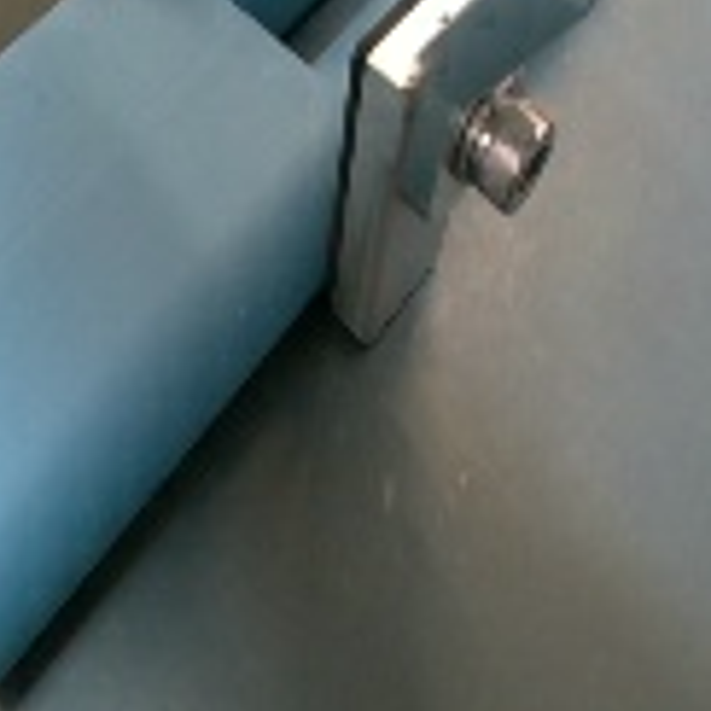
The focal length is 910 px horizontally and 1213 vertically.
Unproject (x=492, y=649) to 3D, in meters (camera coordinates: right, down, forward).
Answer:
(0.017, 0.028, 0.123)

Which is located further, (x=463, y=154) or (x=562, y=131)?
(x=562, y=131)

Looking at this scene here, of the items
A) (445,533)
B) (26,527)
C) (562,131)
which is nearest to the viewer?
(26,527)

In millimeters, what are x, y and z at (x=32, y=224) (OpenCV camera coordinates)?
(-45, -14, 121)

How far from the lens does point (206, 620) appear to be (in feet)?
0.39

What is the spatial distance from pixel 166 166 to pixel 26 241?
0.86 inches

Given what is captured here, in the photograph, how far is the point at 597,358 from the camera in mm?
143

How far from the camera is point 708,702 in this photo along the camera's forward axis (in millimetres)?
124

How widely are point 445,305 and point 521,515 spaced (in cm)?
2.7

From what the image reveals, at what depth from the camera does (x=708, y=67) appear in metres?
0.17

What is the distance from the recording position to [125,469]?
116 mm

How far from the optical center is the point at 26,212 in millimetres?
122

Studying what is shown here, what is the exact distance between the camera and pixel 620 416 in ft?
0.46

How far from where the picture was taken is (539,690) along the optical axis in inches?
4.77

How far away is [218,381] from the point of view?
126 millimetres

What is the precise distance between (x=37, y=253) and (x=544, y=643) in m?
0.08

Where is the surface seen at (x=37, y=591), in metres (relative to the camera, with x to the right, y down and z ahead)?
(-0.040, 0.022, 0.110)

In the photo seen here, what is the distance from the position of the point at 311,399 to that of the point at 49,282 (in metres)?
0.04

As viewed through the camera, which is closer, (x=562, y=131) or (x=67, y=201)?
(x=67, y=201)

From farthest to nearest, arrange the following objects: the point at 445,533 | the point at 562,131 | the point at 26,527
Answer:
the point at 562,131 → the point at 445,533 → the point at 26,527

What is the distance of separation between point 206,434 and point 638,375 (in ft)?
0.21
